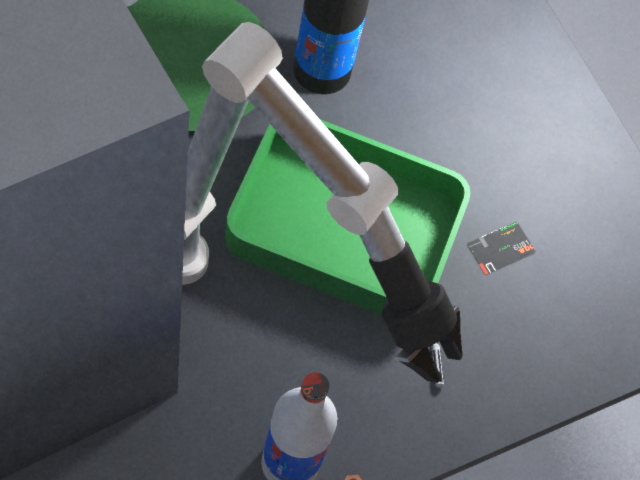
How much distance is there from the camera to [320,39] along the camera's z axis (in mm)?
1823

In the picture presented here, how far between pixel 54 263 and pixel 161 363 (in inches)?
16.37

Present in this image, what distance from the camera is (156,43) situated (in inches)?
76.62

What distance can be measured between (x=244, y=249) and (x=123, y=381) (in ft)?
0.970

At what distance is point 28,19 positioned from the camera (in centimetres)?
110.1

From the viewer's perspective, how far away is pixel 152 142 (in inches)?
43.06

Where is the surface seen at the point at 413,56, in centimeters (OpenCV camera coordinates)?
(14.3, -28.0, 199.3)

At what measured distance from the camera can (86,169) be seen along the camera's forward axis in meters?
1.074

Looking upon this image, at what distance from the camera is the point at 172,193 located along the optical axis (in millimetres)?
1197

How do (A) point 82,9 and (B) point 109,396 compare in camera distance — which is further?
(B) point 109,396

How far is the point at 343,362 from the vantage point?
176.4 centimetres

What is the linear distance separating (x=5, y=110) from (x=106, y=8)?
130mm

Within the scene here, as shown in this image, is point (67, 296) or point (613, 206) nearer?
point (67, 296)

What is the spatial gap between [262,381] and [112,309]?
0.421 meters

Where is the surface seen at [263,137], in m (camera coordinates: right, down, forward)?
(-0.079, -0.144, 1.831)

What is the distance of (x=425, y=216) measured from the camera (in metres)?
1.871

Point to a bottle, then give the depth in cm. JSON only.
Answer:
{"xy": [300, 431], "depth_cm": 149.3}

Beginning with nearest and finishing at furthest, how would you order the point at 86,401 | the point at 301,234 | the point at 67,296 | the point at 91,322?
the point at 67,296, the point at 91,322, the point at 86,401, the point at 301,234
